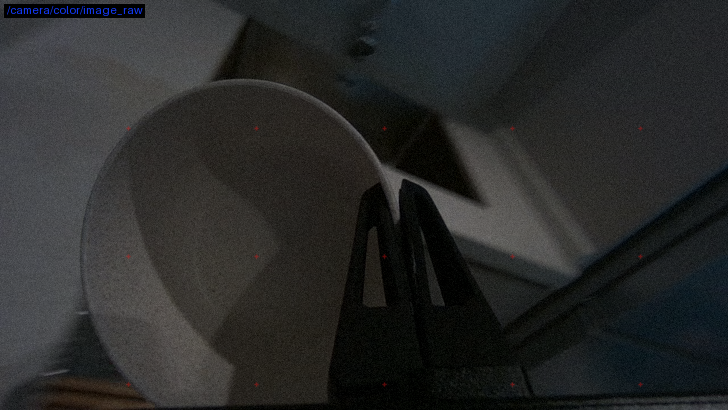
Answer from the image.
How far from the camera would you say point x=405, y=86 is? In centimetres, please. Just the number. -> 102.9
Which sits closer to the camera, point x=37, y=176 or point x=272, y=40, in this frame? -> point x=37, y=176
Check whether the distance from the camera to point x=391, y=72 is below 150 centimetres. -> Yep.
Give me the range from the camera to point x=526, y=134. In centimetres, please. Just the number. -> 88.5
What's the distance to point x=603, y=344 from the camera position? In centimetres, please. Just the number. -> 72.2
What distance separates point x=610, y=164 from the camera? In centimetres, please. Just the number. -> 66.1
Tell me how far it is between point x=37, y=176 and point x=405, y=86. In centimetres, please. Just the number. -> 88.7
